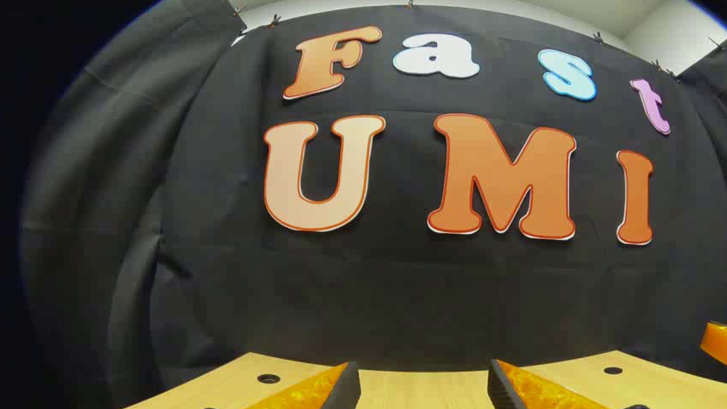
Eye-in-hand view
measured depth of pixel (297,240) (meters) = 0.644
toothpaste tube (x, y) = Not found
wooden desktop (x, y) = (424,399)
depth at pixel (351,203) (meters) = 0.619
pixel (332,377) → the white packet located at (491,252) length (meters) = Not in the image
